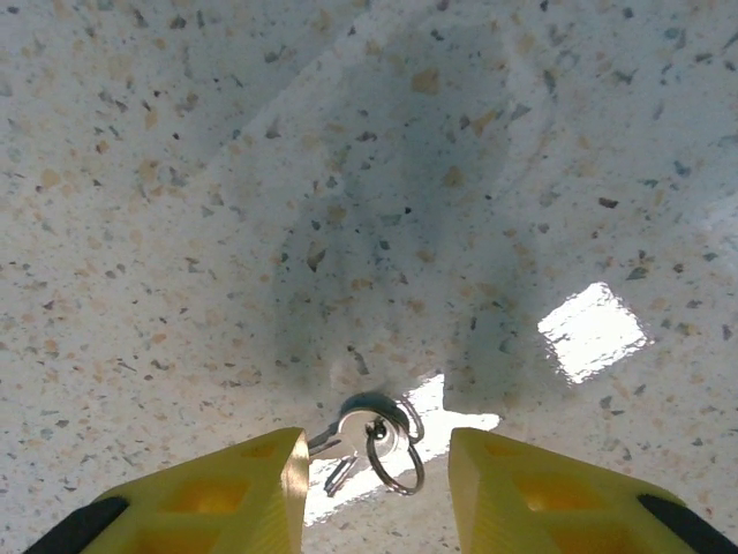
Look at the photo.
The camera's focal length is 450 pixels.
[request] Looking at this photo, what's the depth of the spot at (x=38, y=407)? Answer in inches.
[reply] roughly 4 in
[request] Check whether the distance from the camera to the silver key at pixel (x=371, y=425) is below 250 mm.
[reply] yep
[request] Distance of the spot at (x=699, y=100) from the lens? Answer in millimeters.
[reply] roughly 74 mm
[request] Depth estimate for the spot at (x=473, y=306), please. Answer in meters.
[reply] roughly 0.09 m
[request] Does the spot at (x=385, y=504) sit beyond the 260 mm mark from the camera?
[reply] nope
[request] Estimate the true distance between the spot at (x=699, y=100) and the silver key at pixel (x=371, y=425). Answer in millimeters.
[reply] roughly 89 mm
